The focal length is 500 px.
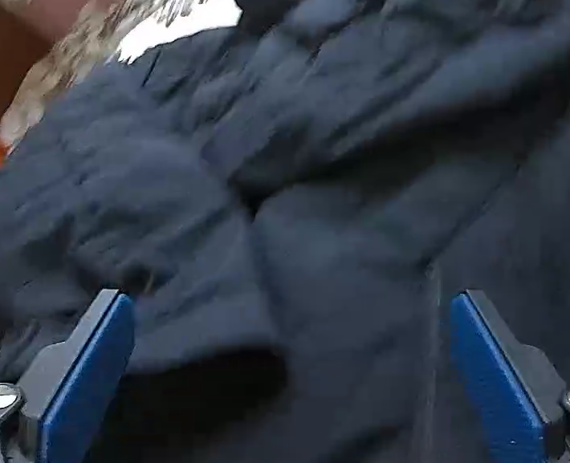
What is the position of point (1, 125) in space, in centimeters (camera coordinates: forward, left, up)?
(126.3, 83.0, 28.6)

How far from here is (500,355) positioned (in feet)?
0.294

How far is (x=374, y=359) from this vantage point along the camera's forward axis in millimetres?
159

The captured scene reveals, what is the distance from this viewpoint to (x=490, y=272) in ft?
0.492

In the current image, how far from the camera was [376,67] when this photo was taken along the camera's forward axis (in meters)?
0.245

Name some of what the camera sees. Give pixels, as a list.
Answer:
- jacket (445, 148)
- folded sleeve cuff (196, 292)

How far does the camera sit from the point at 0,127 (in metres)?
1.256

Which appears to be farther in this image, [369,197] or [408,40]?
[408,40]

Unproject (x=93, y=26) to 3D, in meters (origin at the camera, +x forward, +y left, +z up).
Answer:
(1.248, 0.546, 0.564)

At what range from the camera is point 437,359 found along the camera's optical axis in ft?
0.484

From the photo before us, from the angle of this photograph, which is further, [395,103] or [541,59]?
[395,103]

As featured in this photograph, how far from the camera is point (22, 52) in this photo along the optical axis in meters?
1.476

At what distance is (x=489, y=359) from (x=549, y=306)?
0.051 metres

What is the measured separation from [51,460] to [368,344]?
114 mm

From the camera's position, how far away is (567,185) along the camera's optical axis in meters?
0.140

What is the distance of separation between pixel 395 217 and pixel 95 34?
1278 mm

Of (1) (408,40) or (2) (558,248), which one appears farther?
(1) (408,40)

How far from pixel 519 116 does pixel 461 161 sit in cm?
2.9
